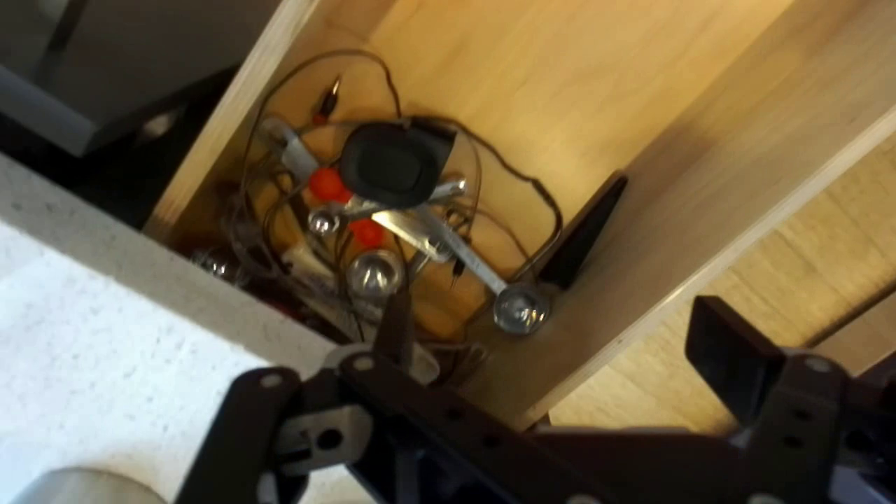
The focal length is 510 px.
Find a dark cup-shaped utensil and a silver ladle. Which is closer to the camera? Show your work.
Dark cup-shaped utensil: pixel (388, 165), depth ~ 30.7 cm
Silver ladle: pixel (522, 308), depth ~ 37.3 cm
Comparison: 30.7 < 37.3
Answer: dark cup-shaped utensil
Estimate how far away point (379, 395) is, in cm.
10.3
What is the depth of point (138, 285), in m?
0.21
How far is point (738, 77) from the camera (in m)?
0.31
